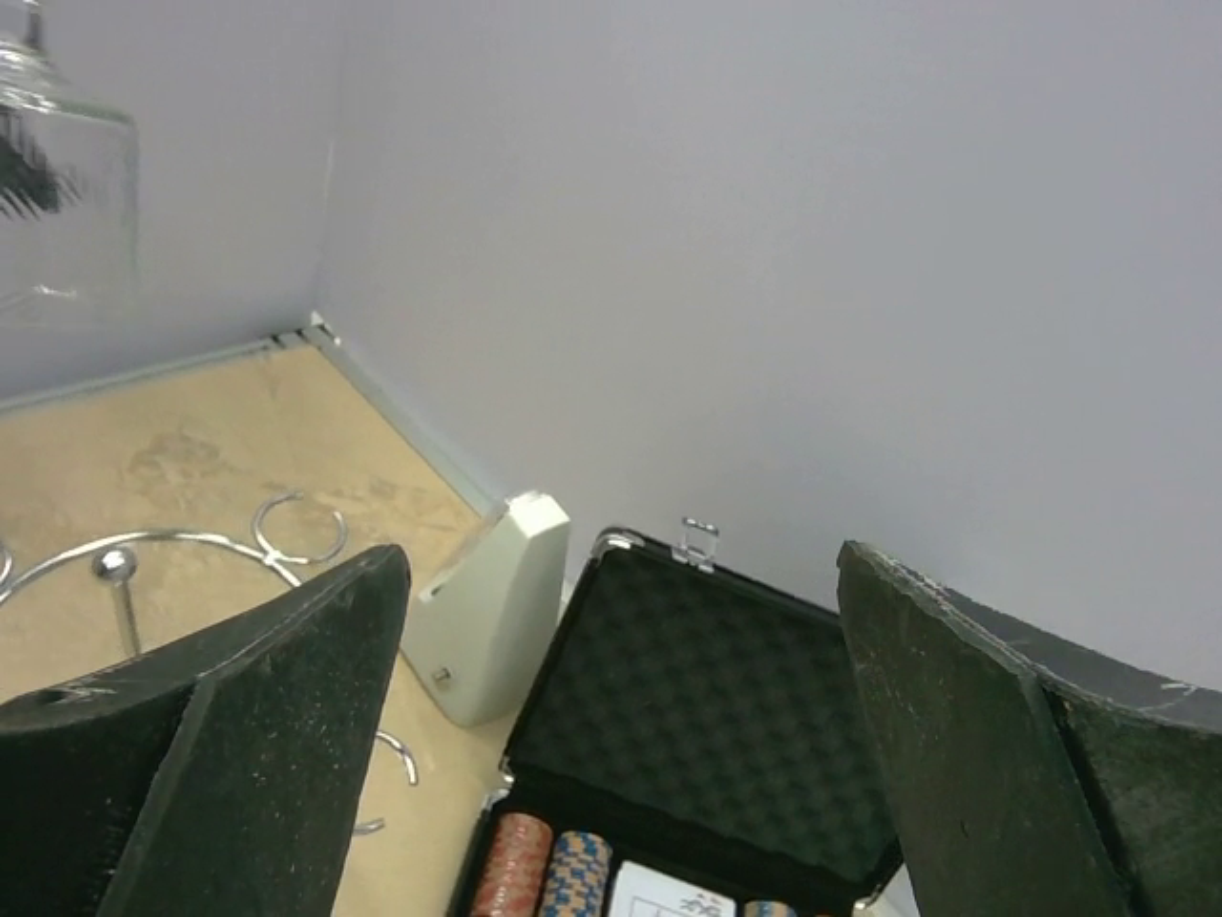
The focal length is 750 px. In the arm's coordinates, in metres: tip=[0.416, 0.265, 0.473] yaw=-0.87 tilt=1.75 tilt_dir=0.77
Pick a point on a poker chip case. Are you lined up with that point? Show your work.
Poker chip case: pixel (690, 730)
Where the gripper would land, going straight down: below the picture
Error right in the picture ≈ 0.171 m
Error up in the picture ≈ 0.188 m
Picture right, in the arm's axes = (cos(yaw), sin(yaw)) = (cos(-0.87), sin(-0.87)) = (0.645, -0.764)
Picture up, in the arm's axes = (-sin(yaw), cos(yaw)) = (0.764, 0.645)
Move = error right × picture right + error up × picture up = 0.171 × (0.645, -0.764) + 0.188 × (0.764, 0.645) = (0.254, -0.009) m
Goal = tip + move = (0.416, 0.265) + (0.254, -0.009) = (0.670, 0.256) m
Length of the move = √(0.254² + (-0.009)²) = 0.254 m
Lined up (within 0.02 m)? 0.254 ≥ 0.02, so no
